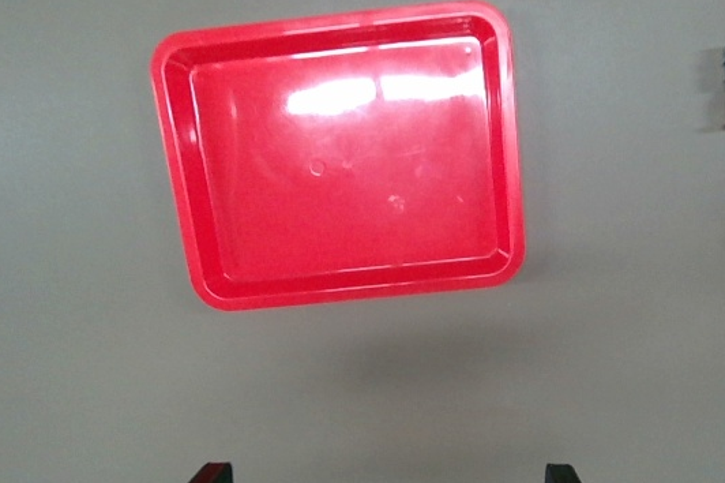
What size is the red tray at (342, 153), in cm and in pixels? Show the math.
True size ≈ 33.0 cm
Edge pixels: (171, 173), (516, 139)
Size in pixels = √((516 - 171)² + (173 - 139)²) = 347 px
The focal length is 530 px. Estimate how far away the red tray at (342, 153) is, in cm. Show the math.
Depth = focal length × true size / size in pixels = 530 × 33.0 / 347 = 50.4 cm
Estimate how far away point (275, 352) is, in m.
0.570
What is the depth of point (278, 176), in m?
0.529
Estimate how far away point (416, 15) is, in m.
0.475
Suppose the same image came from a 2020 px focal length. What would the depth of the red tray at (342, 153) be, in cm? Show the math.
Depth = focal length × true size / size in pixels = 2020 × 33.0 / 347 = 192.1 cm
